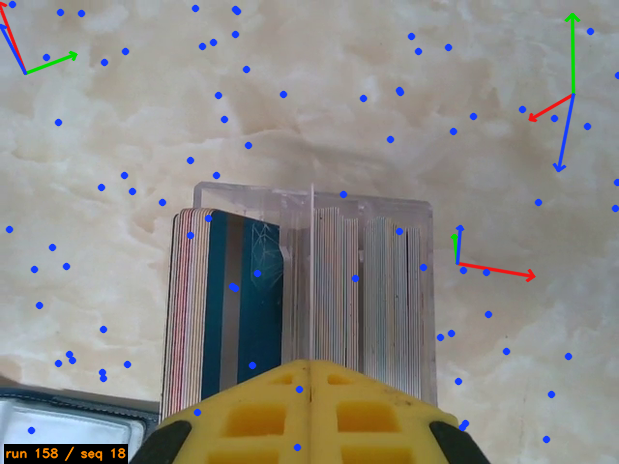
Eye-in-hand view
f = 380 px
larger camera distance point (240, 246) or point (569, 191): Point (569, 191).
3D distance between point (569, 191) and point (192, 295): 22.3 centimeters.
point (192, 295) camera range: 12.8 centimeters.
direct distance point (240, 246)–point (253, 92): 11.6 centimeters.
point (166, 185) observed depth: 20.7 centimeters.
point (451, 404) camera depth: 20.2 centimeters.
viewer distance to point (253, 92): 21.9 centimeters.
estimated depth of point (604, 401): 20.9 centimeters.
